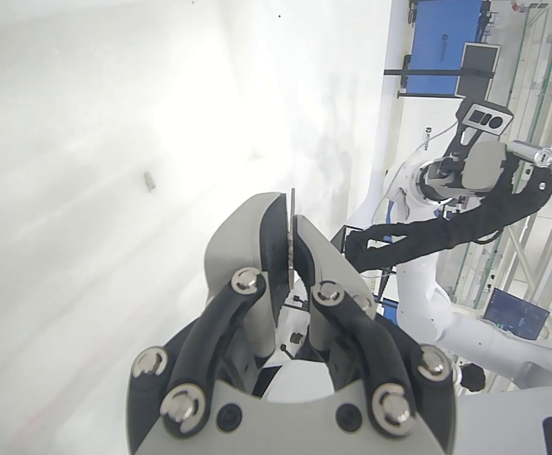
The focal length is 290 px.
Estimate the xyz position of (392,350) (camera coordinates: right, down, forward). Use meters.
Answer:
(0.029, 0.031, 0.071)

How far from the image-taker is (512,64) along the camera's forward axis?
370.5 cm

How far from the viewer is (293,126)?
0.352 meters

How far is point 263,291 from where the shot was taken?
9.0cm

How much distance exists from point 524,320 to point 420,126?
3.067 m

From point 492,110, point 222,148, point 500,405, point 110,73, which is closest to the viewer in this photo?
point 110,73

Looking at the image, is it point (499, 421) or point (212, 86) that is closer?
point (212, 86)

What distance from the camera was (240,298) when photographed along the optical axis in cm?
8.7

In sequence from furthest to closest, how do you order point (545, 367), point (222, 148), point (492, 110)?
point (545, 367)
point (492, 110)
point (222, 148)

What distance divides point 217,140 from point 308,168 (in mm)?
217

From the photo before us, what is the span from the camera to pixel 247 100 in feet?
0.842

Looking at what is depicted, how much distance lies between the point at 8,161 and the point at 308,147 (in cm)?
33.7

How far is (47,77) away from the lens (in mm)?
126

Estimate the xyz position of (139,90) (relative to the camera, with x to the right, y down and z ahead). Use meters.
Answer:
(-0.079, -0.079, 0.162)

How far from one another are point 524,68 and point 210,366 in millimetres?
5723

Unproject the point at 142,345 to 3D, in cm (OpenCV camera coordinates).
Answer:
(-10.1, 9.0, 22.1)

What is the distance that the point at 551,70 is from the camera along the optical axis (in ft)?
11.704

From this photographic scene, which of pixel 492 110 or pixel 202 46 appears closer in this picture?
pixel 202 46

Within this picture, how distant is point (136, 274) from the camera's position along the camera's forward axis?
0.646 ft

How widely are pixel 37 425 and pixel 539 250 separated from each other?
6.129m

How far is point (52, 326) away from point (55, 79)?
125 millimetres

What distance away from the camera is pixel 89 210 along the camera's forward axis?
15.4 centimetres

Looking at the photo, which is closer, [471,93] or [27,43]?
[27,43]
